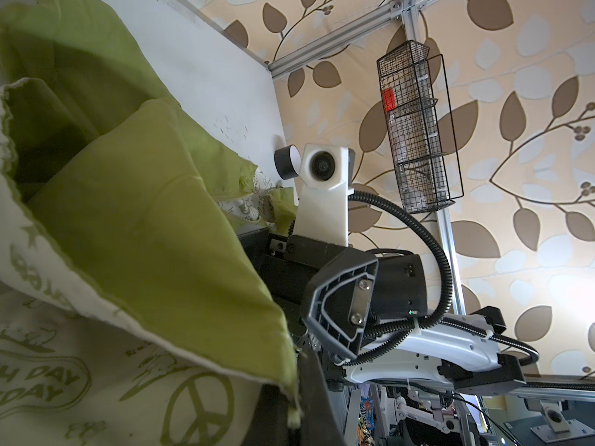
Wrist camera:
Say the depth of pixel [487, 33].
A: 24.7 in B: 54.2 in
A
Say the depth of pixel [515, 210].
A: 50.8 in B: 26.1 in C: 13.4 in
B
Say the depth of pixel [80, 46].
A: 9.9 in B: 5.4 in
A
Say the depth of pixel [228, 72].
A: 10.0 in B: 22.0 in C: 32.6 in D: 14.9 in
B
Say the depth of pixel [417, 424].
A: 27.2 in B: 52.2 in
B
